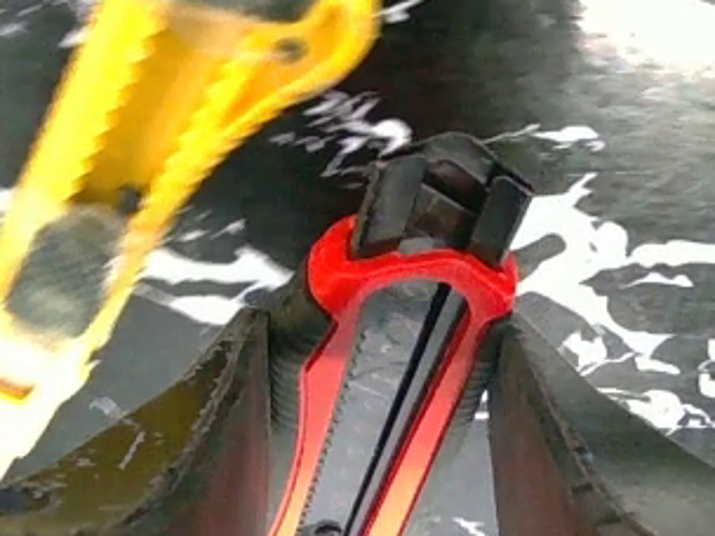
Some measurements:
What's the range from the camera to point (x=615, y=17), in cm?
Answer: Approximately 12.6 cm.
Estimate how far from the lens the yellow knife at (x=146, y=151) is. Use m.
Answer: Approximately 0.137 m.
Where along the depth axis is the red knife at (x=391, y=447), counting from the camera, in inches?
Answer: 6.0 in from the camera.
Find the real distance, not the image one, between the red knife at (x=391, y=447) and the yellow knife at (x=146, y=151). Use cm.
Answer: Roughly 6.1 cm.
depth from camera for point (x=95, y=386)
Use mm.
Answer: 189 mm from the camera.
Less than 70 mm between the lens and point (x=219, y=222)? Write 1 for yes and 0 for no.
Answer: 0
